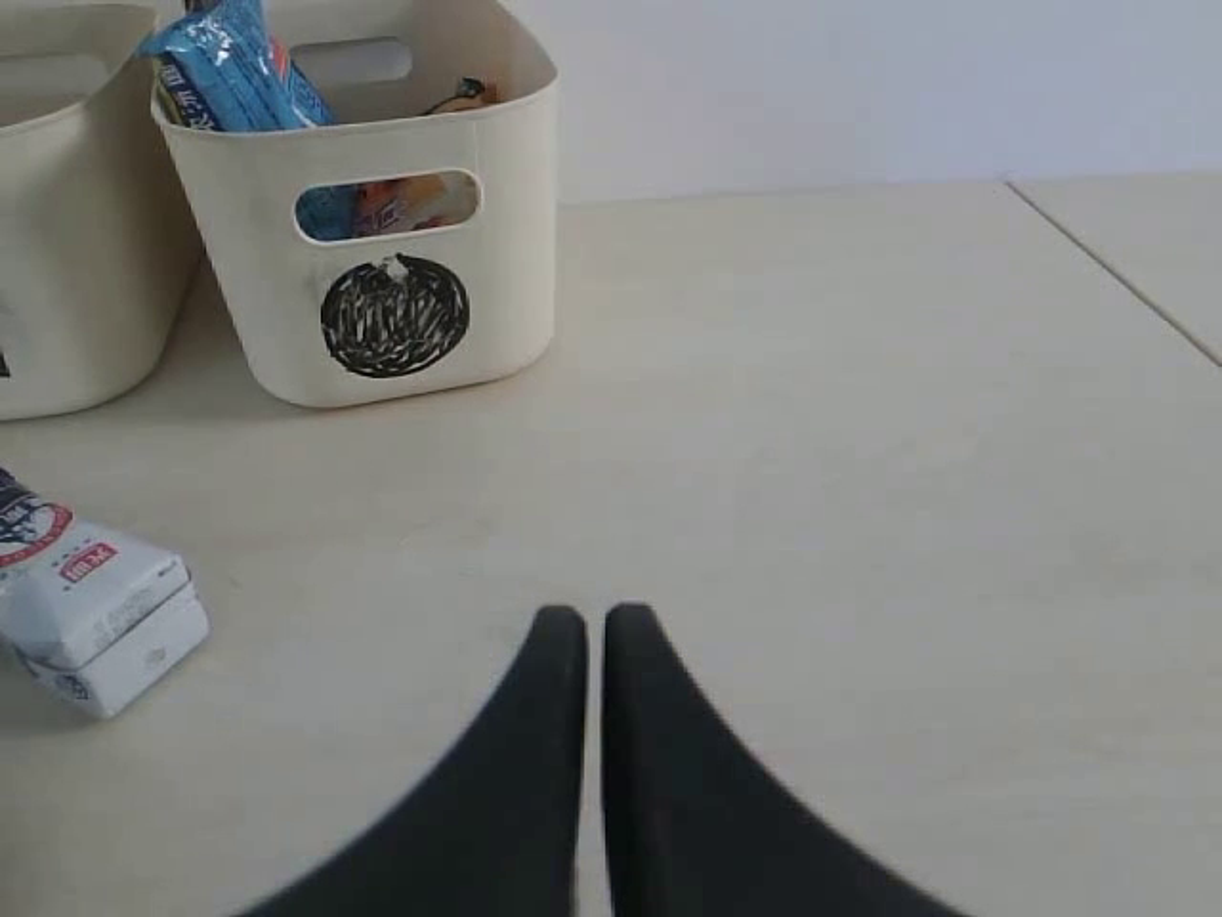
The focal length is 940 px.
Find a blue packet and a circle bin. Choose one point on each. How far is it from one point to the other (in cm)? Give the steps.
Blue packet: pixel (226, 77), depth ≈ 41.7 cm
Circle bin: pixel (489, 266), depth ≈ 43.8 cm
Gap in the image plane ≈ 13.8 cm
Depth gap = 43.8 − 41.7 = 2.1 cm
Distance = √(gap in the image plane² + depth gap²) = √(13.8² + 2.1²) = 14.0 cm
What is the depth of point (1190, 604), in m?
0.356
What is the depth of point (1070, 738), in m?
0.311
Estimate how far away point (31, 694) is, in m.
0.333
